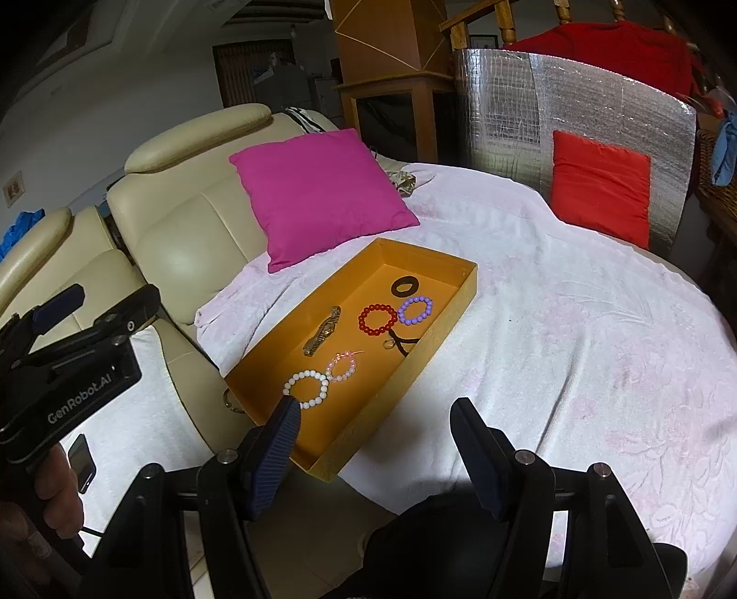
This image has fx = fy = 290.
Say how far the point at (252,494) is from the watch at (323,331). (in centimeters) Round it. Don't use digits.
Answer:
Thirty-nine centimetres.
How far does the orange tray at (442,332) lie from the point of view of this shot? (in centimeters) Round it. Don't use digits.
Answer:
Thirty-eight centimetres.
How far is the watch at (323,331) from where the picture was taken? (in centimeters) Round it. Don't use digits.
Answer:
Forty-five centimetres.
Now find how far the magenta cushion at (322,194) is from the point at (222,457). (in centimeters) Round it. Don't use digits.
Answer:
Sixty-six centimetres.
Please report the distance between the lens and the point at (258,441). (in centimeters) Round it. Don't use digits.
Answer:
Eight centimetres.
